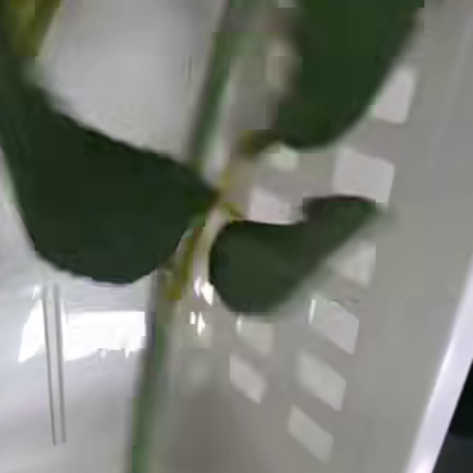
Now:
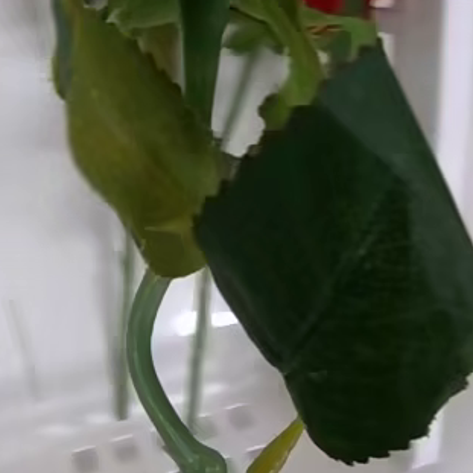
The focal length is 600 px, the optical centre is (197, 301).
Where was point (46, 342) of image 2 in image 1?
out of view
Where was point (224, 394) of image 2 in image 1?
out of view
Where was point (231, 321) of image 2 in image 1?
[98, 395]
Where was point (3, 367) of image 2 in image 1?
out of view
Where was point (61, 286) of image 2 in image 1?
out of view
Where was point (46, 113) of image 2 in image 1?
out of view
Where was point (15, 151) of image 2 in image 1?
out of view
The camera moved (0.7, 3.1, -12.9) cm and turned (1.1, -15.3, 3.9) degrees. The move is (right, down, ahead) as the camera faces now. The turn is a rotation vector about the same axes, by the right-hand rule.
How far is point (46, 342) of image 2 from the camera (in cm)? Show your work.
Same point in image 1: out of view, so can't triangulate
Estimated depth ≈ 34.5 cm
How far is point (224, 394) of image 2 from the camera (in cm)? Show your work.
Same point in image 1: out of view, so can't triangulate
Estimated depth ≈ 39.1 cm
